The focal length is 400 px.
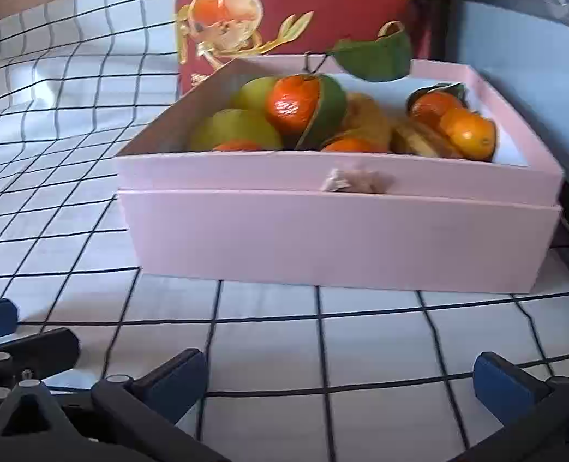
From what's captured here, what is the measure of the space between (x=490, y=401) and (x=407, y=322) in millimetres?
65

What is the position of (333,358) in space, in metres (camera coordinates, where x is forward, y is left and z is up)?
(0.156, -0.019, -0.051)

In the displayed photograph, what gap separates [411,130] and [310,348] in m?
0.165

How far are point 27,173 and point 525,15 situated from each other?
443mm

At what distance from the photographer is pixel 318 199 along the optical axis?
16.2cm

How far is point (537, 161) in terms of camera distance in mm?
168

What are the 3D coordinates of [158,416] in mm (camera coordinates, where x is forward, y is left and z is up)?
(71, 26, -35)

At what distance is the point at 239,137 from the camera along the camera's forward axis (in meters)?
0.211

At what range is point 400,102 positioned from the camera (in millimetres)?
314

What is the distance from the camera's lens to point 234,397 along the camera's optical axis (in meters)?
0.145

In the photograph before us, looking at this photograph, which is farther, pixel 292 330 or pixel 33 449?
pixel 292 330

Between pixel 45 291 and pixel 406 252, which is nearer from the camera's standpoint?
pixel 406 252

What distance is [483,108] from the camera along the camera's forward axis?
0.833ft

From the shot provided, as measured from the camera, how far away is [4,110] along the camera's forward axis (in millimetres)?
406

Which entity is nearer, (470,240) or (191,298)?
(470,240)

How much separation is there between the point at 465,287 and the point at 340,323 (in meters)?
0.062

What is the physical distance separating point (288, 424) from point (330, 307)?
0.060m

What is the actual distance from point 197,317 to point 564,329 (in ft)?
0.560

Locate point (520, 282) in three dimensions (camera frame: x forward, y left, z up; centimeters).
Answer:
(16.9, -11.1, -2.4)

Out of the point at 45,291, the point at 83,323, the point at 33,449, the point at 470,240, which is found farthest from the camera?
the point at 45,291

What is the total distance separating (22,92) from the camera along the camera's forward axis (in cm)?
40.5

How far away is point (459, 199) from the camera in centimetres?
15.2

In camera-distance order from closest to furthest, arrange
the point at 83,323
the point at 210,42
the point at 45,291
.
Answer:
the point at 83,323 < the point at 45,291 < the point at 210,42
